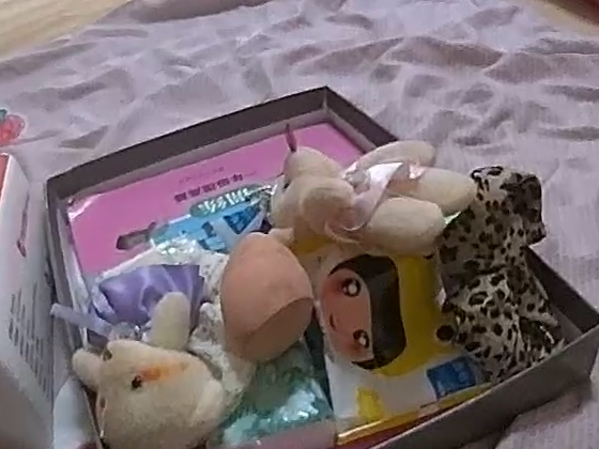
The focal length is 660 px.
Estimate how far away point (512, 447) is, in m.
0.270
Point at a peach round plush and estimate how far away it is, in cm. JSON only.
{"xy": [269, 297], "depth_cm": 26.4}
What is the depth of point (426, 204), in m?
0.251
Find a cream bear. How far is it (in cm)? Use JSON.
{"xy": [151, 383], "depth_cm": 25.0}
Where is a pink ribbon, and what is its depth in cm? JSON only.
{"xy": [365, 196], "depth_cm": 25.9}
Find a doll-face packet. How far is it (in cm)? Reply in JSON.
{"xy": [375, 308], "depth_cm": 28.6}
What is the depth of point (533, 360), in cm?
29.0
